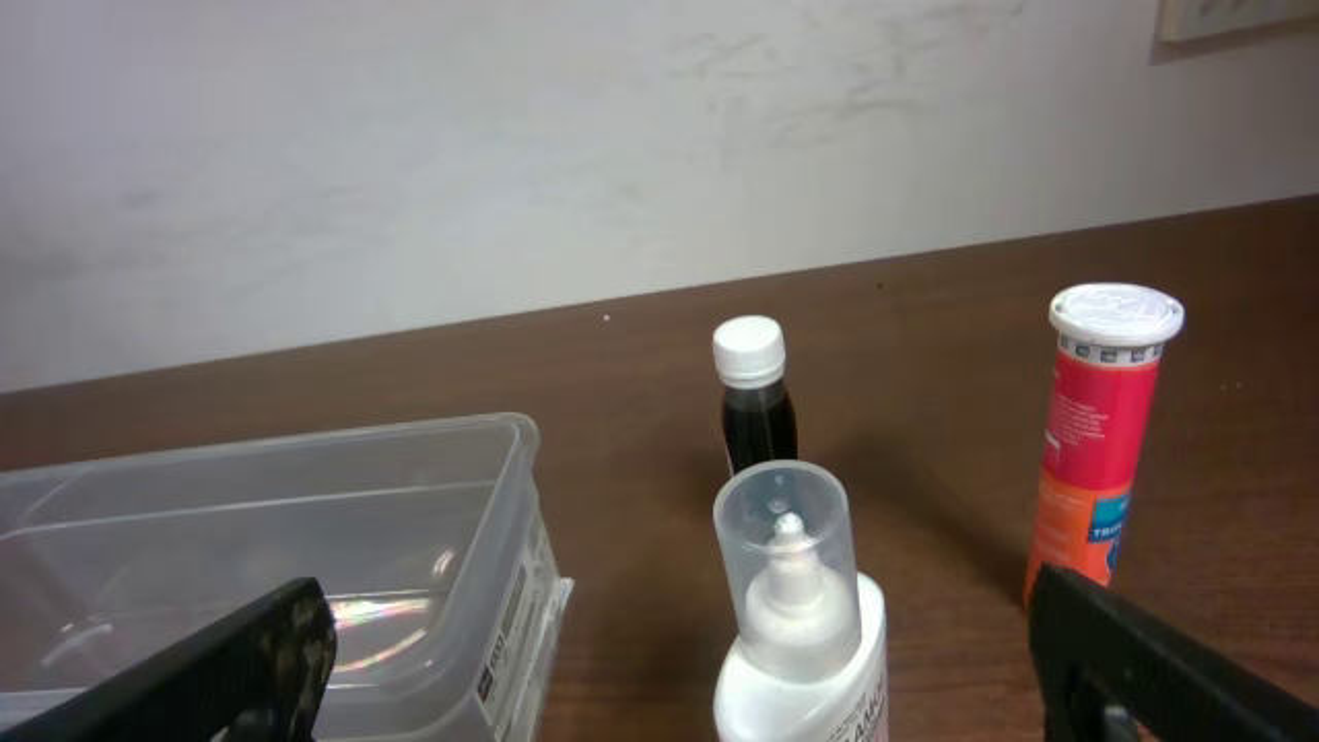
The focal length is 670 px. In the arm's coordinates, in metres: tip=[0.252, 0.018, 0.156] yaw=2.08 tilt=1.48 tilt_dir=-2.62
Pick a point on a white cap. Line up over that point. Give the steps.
White cap: at (749, 336)
Going straight down, the gripper lands: below the picture
Offset right in the picture ~ 0.030 m
Offset up in the picture ~ 0.191 m
Picture right, in the arm's axes = (cos(yaw), sin(yaw)) = (cos(2.08), sin(2.08)) = (-0.487, 0.873)
Picture up, in the arm's axes = (-sin(yaw), cos(yaw)) = (-0.873, -0.487)
Move = offset right * picture right + offset up * picture up = 0.030 * (-0.487, 0.873) + 0.191 * (-0.873, -0.487) = (-0.181, -0.067) m
New position = tip + move = (0.252, 0.018) + (-0.181, -0.067) = (0.071, -0.049) m
Length of the move = sqrt((-0.181)**2 + (-0.067)**2) = 0.193 m
Lined up before moving (within 0.02 m)? 0.193 >= 0.02, so no
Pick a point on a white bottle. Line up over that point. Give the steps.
White bottle: at (804, 683)
Going straight down, the gripper lands: below the picture
Offset right in the picture ~ 0.024 m
Offset up in the picture ~ 0.038 m
Picture right, in the arm's axes = (cos(yaw), sin(yaw)) = (cos(2.08), sin(2.08)) = (-0.487, 0.873)
Picture up, in the arm's axes = (-sin(yaw), cos(yaw)) = (-0.873, -0.487)
Move = offset right * picture right + offset up * picture up = 0.024 * (-0.487, 0.873) + 0.038 * (-0.873, -0.487) = (-0.045, 0.002) m
New position = tip + move = (0.252, 0.018) + (-0.045, 0.002) = (0.207, 0.020) m
Length of the move = sqrt((-0.045)**2 + 0.002**2) = 0.045 m
Lined up before moving (within 0.02 m)? 0.045 >= 0.02, so no
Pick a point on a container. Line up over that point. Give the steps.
Container: at (392, 512)
Going straight down, the gripper lands: below the picture
Offset right in the picture ~ -0.150 m
Offset up in the picture ~ 0.179 m
Picture right, in the arm's axes = (cos(yaw), sin(yaw)) = (cos(2.08), sin(2.08)) = (-0.487, 0.873)
Picture up, in the arm's axes = (-sin(yaw), cos(yaw)) = (-0.873, -0.487)
Move = offset right * picture right + offset up * picture up = -0.150 * (-0.487, 0.873) + 0.179 * (-0.873, -0.487) = (-0.083, -0.218) m
New position = tip + move = (0.252, 0.018) + (-0.083, -0.218) = (0.169, -0.200) m
Length of the move = sqrt((-0.083)**2 + (-0.218)**2) = 0.233 m
Lined up before moving (within 0.02 m)? 0.233 >= 0.02, so no
